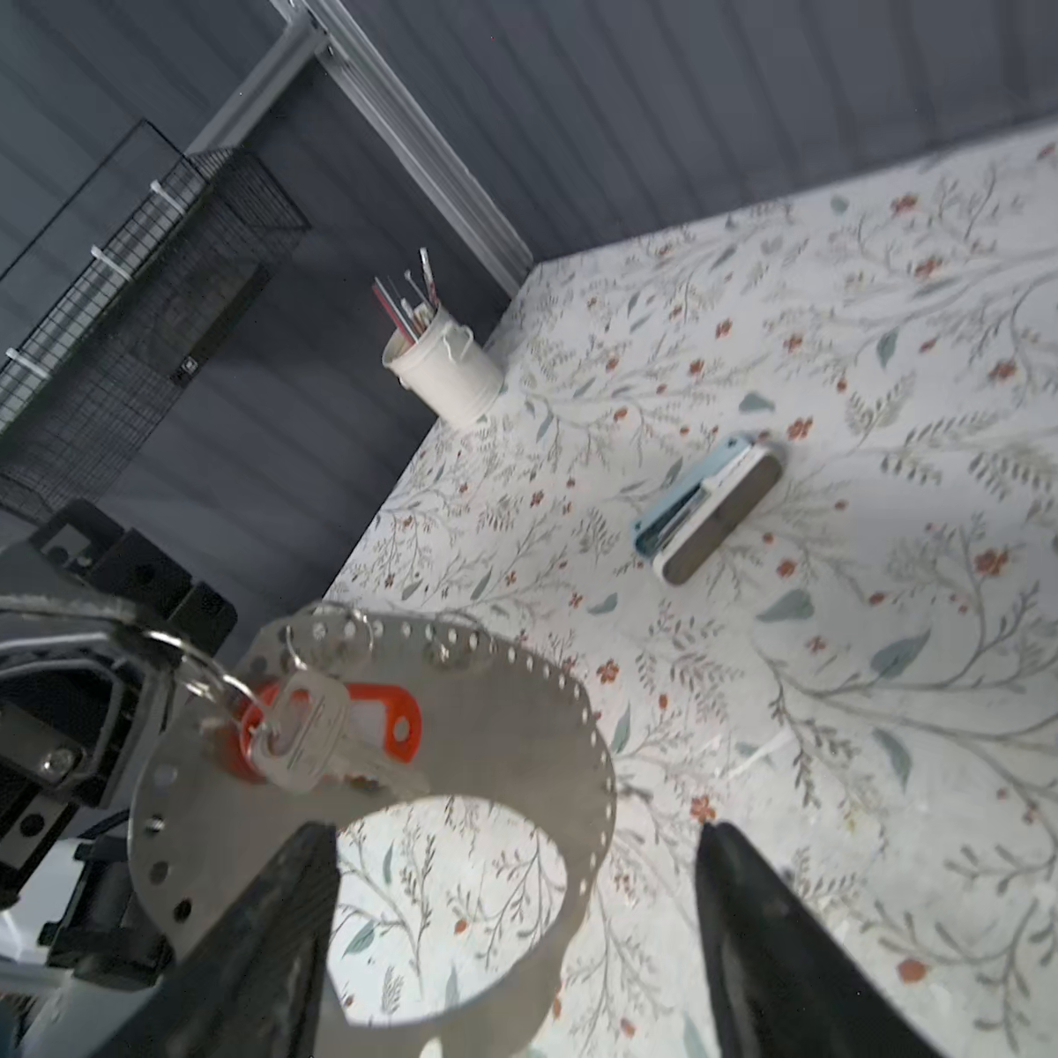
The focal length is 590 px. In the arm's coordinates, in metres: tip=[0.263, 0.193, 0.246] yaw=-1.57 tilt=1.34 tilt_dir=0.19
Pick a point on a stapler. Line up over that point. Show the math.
Stapler: at (726, 482)
Going straight down, the gripper lands at: (900, 1039)
Gap right in the image ≈ 0.018 m, after correcting for the viewing angle (in raw pixels, the point is left of the landing spot)
Gap up in the image ≈ 0.255 m
Image right, in the arm's axes = (cos(yaw), sin(yaw)) = (cos(-1.57), sin(-1.57)) = (0.001, -1.000)
Image up, in the arm's axes = (-sin(yaw), cos(yaw)) = (1.000, 0.001)
Move = gap right × image right + gap up × image up = 0.018 × (0.001, -1.000) + 0.255 × (1.000, 0.001) = (0.255, -0.018) m
Goal = tip + move = (0.263, 0.193) + (0.255, -0.018) = (0.518, 0.175) m
Length of the move = √(0.255² + (-0.018)²) = 0.256 m
Lined up to begin with (within 0.02 m)? 0.256 ≥ 0.02, so no
